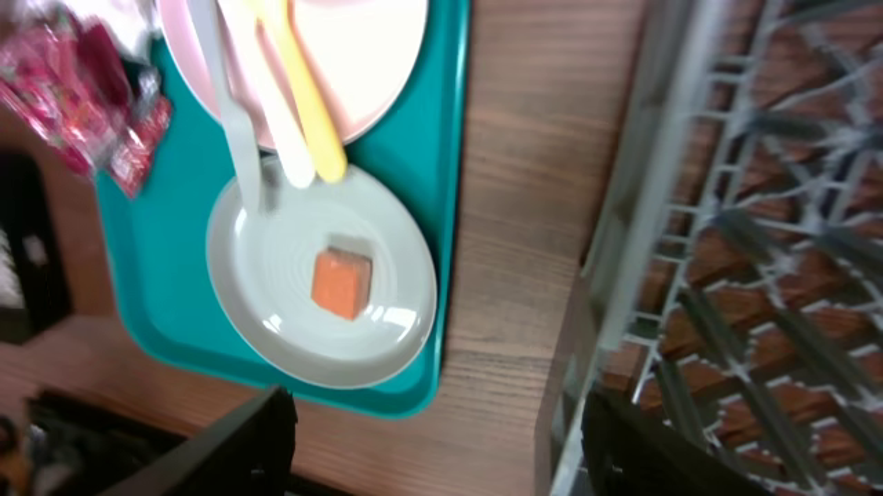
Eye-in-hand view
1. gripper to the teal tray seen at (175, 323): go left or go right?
Left
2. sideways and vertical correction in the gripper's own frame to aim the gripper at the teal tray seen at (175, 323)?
Left: 24.5 centimetres, then down: 16.5 centimetres
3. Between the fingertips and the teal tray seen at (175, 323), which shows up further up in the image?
The teal tray seen at (175, 323)
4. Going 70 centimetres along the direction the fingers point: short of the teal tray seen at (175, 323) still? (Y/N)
N
